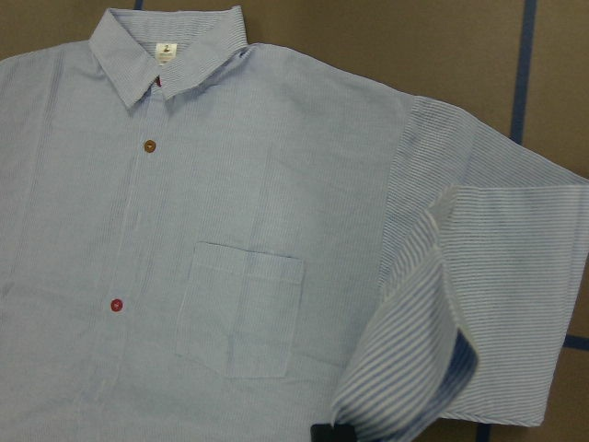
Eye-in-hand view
What distance is there between the surface at (301,87) and the surface at (483,254)?
224 mm
How far away does the surface at (216,344) sit from the point where this was shot?
401 mm
Please compare the surface at (301,87) and the surface at (483,254) and say which is nearer to the camera.
The surface at (483,254)
Give me the range from the camera to the surface at (312,396).
374 mm
Which has more distance from the camera: the surface at (163,219) or the surface at (479,412)?
The surface at (163,219)
Tell me the distance between the camera and the surface at (6,238).
482 mm
How far is the surface at (312,396) away from the surface at (479,412)?
135 mm
